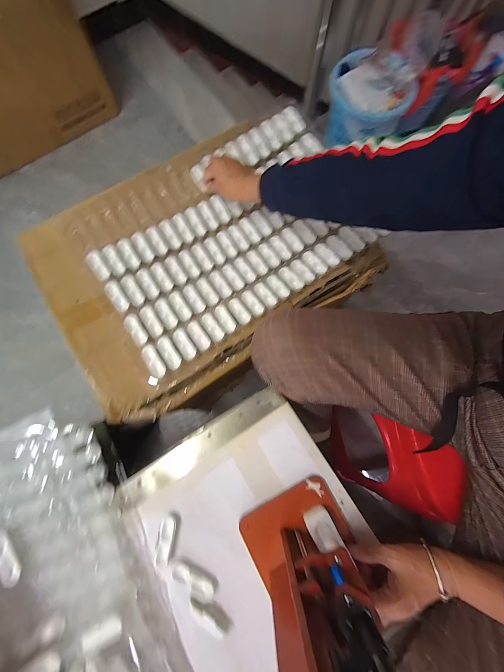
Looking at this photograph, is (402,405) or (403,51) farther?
(403,51)

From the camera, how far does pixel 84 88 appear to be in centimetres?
107.7

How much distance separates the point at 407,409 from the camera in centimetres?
38.0

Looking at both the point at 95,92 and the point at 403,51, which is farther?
the point at 95,92

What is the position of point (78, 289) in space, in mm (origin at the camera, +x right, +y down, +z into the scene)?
(-346, -93, 520)

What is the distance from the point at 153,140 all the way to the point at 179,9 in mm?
1042

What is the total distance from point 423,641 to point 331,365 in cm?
36.5

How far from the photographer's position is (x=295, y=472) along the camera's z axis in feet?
1.334

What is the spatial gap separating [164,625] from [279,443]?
0.285 m

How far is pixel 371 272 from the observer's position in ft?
1.731

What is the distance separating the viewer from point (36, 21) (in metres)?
0.888

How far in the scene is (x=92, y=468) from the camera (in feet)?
1.298

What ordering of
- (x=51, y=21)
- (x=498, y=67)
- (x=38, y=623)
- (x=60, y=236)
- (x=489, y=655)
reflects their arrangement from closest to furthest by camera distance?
(x=489, y=655) < (x=38, y=623) < (x=60, y=236) < (x=51, y=21) < (x=498, y=67)

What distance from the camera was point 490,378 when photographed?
33.0cm

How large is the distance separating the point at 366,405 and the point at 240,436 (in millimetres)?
201

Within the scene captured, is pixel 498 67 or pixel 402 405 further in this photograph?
pixel 498 67

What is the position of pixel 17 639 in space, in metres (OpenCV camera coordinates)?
(-0.300, 0.388, 0.334)

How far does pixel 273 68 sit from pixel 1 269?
2308 millimetres

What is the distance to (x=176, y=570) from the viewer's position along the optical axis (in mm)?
367

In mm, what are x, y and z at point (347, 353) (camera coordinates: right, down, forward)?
(133, 24, 361)

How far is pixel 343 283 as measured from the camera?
1.727 feet

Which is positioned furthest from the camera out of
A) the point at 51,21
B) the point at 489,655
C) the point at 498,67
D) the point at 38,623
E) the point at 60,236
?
the point at 498,67

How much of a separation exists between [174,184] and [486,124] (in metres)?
0.549
